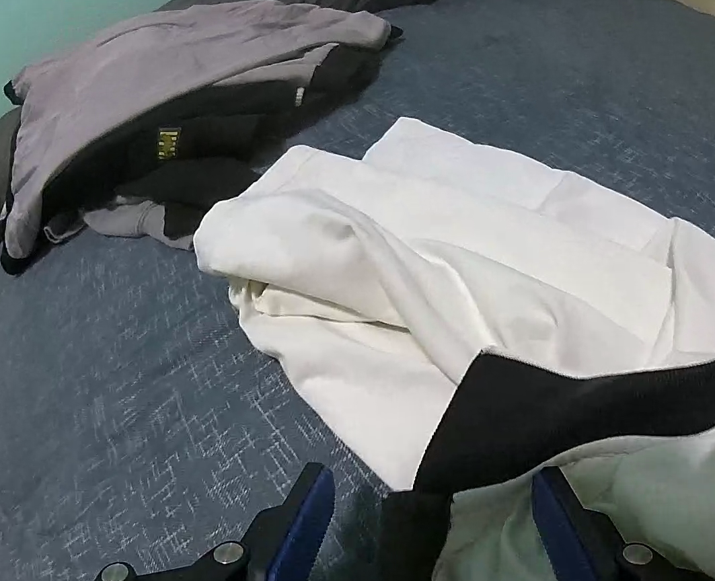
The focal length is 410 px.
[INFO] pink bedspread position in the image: not in view
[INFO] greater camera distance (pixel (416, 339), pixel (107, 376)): pixel (107, 376)
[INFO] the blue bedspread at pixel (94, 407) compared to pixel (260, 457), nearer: pixel (260, 457)
